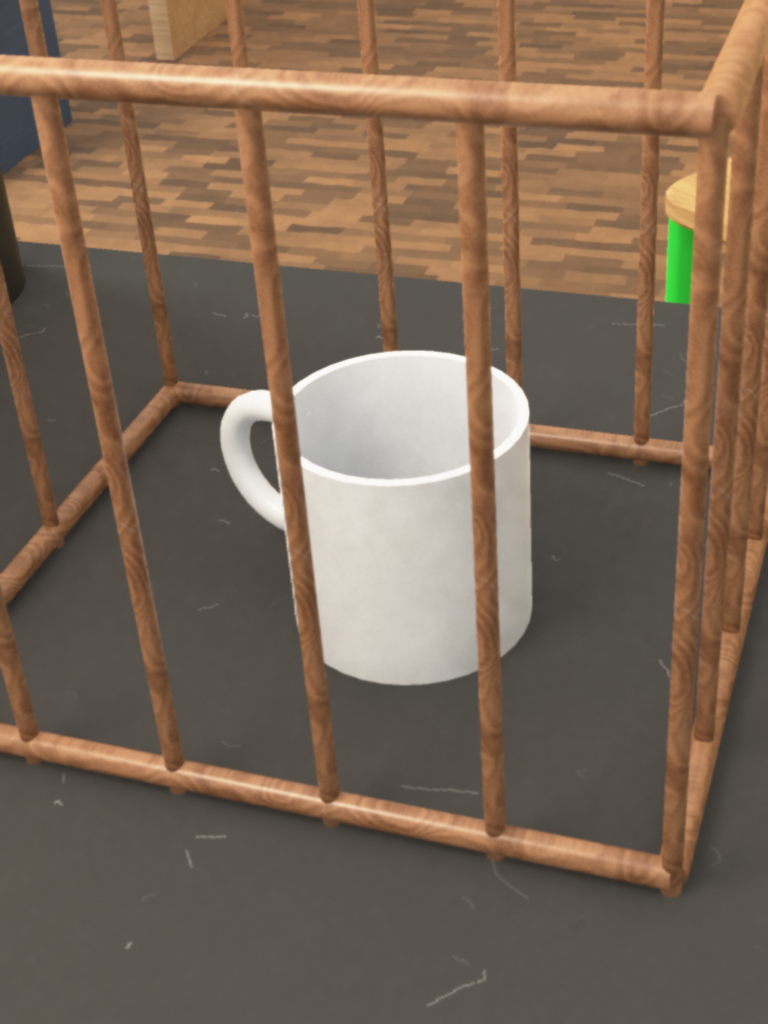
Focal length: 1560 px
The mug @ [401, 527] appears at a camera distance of 46 cm.
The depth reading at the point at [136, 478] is 60 cm.
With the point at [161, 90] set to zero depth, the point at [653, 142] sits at 19 cm.
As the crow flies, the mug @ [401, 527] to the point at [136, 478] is 17 cm.
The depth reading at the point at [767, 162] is 40 cm.
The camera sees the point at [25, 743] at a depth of 47 cm.
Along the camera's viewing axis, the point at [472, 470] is 36 cm out.
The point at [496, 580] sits 37 cm from the camera.
